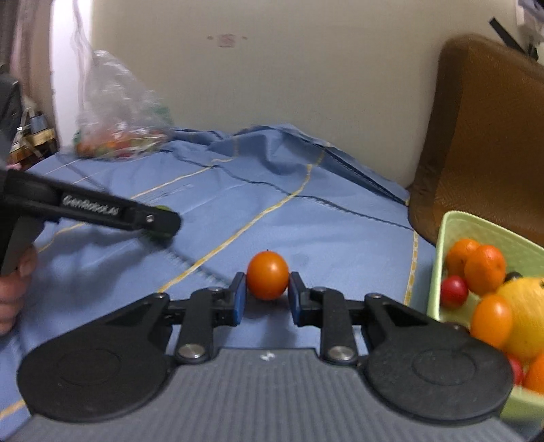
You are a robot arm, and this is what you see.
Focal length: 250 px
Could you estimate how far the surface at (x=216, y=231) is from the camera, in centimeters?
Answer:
23.9
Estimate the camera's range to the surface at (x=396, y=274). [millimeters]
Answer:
194
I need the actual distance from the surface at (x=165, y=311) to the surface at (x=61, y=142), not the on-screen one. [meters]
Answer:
0.864
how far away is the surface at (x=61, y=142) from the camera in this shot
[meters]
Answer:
0.597
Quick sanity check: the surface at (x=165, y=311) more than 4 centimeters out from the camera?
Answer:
Yep.
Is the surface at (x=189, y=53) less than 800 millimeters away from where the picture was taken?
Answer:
Yep.
